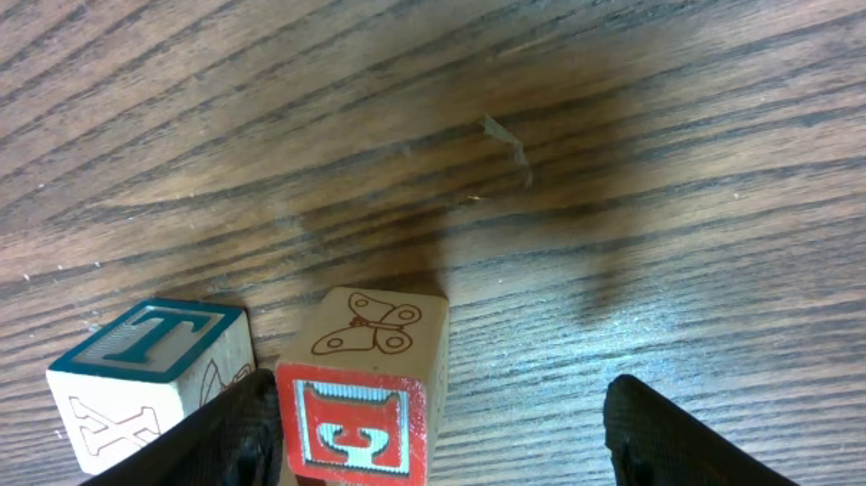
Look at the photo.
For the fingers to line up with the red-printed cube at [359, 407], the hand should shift 1.7 centimetres left.
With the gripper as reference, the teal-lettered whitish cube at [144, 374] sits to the left.
